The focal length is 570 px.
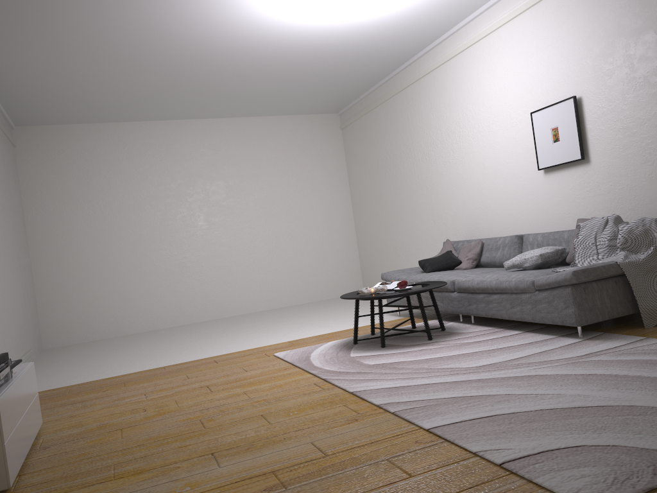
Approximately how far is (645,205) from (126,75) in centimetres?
569

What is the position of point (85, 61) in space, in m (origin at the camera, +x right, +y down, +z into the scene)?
(-2.83, -1.98, 6.06)

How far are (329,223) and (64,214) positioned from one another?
4.13 metres

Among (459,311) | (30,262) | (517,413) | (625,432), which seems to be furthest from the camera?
(30,262)

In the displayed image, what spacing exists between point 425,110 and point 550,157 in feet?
8.01

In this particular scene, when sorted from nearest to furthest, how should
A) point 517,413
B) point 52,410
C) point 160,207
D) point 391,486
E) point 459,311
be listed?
1. point 391,486
2. point 517,413
3. point 52,410
4. point 459,311
5. point 160,207

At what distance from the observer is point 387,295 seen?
14.9ft

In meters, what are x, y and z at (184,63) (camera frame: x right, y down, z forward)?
(-1.92, -2.11, 6.55)

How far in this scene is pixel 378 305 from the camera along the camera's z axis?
4685mm

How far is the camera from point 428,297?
5.71 meters

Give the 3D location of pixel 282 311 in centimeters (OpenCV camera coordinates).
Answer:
(-106, 100, 881)

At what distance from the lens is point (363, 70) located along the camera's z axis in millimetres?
7775

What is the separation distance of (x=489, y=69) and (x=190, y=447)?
501 centimetres

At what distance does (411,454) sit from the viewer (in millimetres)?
2324

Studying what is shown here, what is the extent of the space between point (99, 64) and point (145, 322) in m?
4.01

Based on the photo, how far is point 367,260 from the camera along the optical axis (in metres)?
9.75

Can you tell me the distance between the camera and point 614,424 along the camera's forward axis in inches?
91.0

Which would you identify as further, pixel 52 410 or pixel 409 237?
pixel 409 237

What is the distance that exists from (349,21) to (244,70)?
1.73 m

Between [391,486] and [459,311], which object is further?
[459,311]

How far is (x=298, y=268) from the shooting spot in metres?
9.64

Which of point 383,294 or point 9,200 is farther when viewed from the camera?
point 9,200

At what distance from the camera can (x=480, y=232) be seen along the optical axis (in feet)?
22.0
